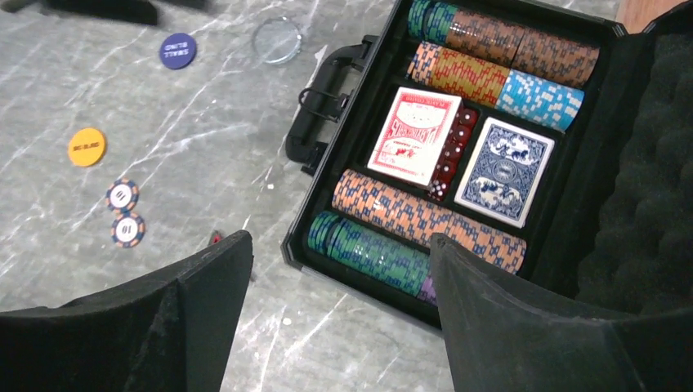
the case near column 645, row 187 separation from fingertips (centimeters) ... 24.8
